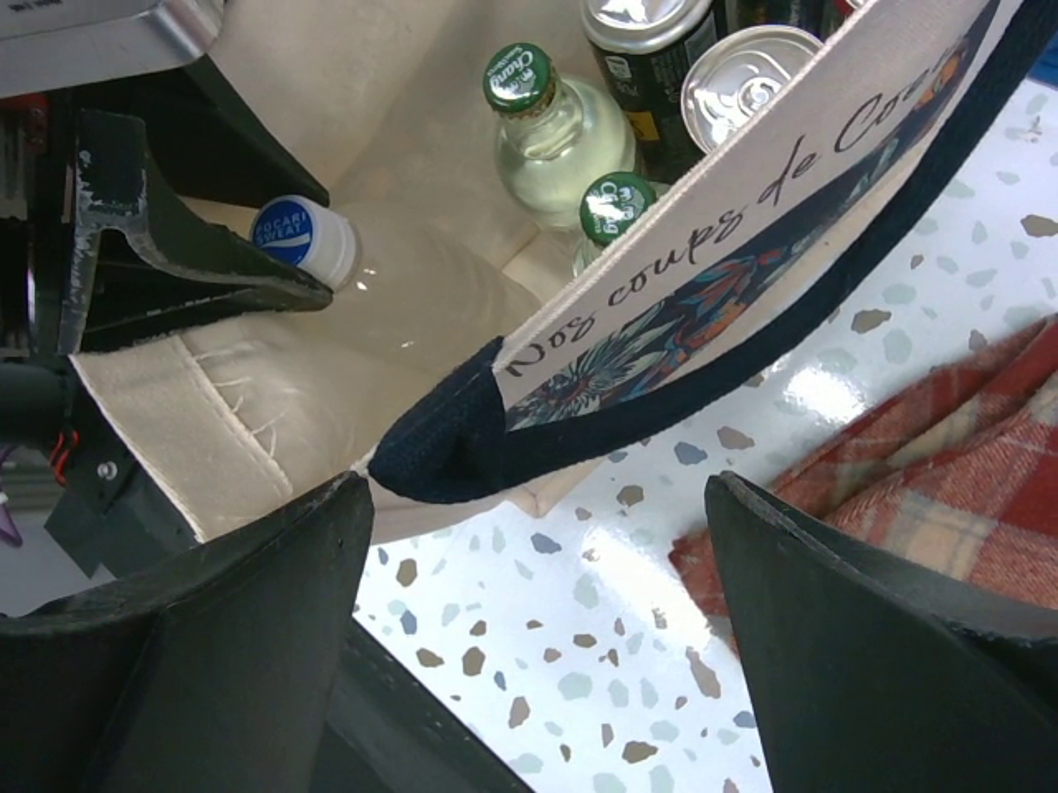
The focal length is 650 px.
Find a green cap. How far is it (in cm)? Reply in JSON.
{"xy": [519, 73], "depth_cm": 23.8}
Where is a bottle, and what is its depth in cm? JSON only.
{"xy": [564, 132], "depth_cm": 26.2}
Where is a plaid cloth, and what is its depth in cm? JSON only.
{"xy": [943, 478], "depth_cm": 29.1}
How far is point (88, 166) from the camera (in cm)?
11.6
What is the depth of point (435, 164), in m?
0.318
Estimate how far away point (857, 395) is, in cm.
35.0
